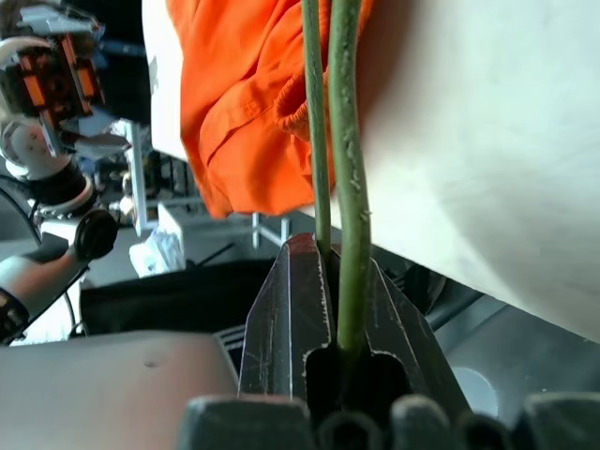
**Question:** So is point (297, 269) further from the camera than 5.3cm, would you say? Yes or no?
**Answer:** Yes

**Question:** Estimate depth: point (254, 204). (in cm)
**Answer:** Estimated at 23.8cm.

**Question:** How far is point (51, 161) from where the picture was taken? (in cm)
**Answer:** Roughly 35.7cm.

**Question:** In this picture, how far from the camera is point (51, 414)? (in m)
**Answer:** 0.236m or so.

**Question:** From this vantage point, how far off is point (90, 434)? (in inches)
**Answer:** It's about 8.8in away.

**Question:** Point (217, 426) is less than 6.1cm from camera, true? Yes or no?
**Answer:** Yes

